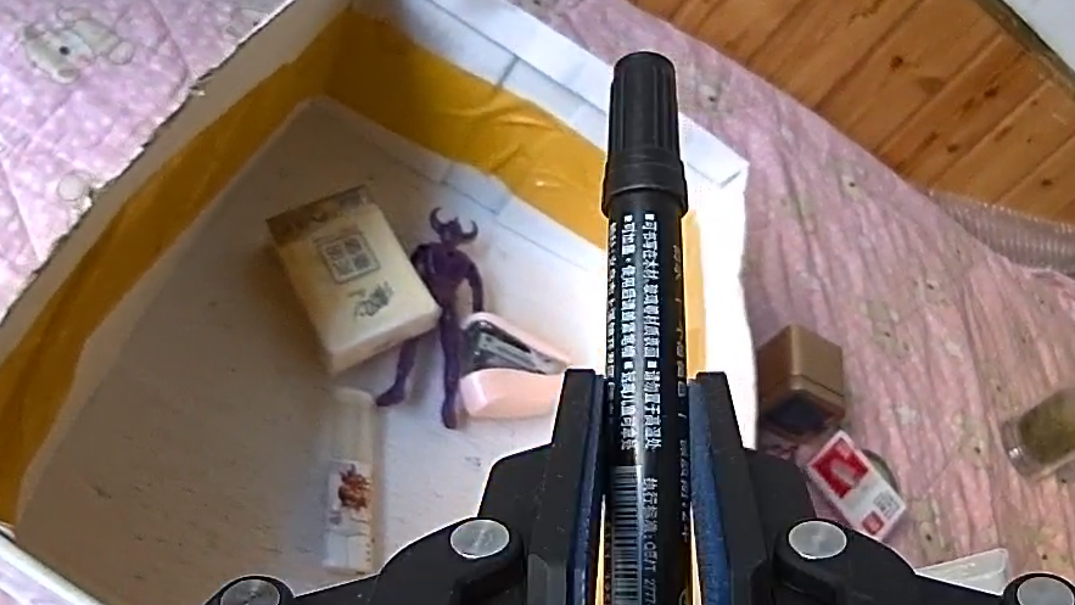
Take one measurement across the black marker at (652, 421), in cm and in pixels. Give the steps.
True size ≈ 1.2 cm
Edge pixels: (608, 422), (686, 421)
Size in the image = √((686 - 608)² + (422 - 421)²) = 78 px
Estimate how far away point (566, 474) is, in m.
0.092
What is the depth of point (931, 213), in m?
0.808
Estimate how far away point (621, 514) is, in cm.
10.6
